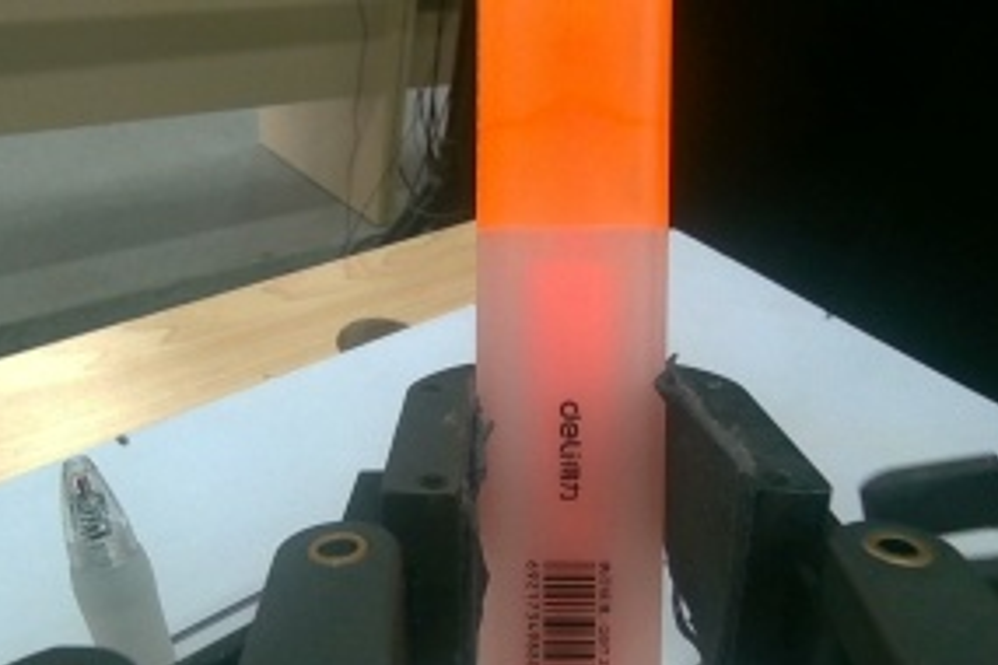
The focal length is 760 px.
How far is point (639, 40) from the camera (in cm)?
9.0
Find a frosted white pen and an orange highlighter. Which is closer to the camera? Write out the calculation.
Frosted white pen: pixel (117, 593), depth ~ 11.7 cm
Orange highlighter: pixel (576, 54), depth ~ 9.1 cm
Compare the depths: 9.1 < 11.7
Closer to the camera: orange highlighter
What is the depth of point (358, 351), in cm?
38.5
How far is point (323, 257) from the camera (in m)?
1.802
